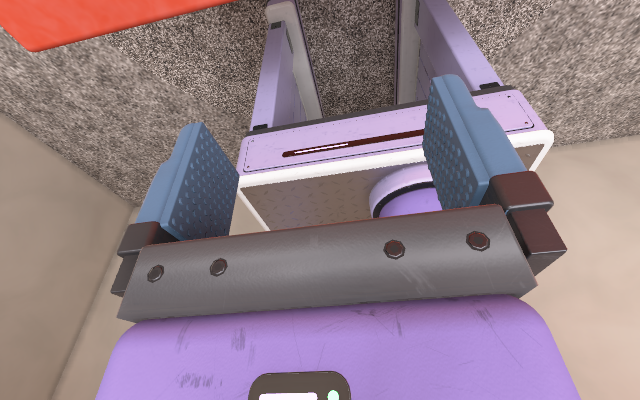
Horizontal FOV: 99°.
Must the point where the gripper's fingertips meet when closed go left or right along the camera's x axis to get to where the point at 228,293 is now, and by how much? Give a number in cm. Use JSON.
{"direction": "left", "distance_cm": 2.1}

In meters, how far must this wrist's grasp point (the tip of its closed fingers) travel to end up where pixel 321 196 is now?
0.438

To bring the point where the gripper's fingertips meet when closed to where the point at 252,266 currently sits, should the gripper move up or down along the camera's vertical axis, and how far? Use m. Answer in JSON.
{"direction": "down", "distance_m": 0.047}

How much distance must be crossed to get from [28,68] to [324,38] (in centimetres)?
140.0

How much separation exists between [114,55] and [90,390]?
1773mm

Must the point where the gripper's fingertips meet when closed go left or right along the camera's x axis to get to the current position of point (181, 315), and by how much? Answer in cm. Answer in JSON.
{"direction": "left", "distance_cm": 3.3}

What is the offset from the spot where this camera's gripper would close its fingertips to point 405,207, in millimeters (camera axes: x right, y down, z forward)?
(148, 43, 348)

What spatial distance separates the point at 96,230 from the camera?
193.9 cm

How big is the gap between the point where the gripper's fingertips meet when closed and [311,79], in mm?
1143

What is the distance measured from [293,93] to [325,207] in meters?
0.647

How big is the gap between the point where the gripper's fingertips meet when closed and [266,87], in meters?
0.699

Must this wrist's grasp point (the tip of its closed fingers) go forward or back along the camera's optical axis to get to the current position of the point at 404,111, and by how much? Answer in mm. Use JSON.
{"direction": "forward", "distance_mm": 412}

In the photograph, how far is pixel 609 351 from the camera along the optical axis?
118.7cm

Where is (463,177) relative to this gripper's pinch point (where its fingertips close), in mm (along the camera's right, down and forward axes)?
(45, 23, -42)

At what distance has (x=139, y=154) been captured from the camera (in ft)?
5.847

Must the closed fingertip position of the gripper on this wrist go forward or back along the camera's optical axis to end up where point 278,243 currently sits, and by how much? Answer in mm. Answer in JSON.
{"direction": "back", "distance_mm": 58}

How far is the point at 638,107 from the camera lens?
155.5 cm

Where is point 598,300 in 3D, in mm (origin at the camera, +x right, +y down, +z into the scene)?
(1306, 471, 1295)

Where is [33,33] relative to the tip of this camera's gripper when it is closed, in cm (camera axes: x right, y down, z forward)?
(-53.2, -27.9, 38.6)

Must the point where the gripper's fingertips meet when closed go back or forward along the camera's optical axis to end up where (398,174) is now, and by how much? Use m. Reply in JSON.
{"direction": "forward", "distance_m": 0.367}
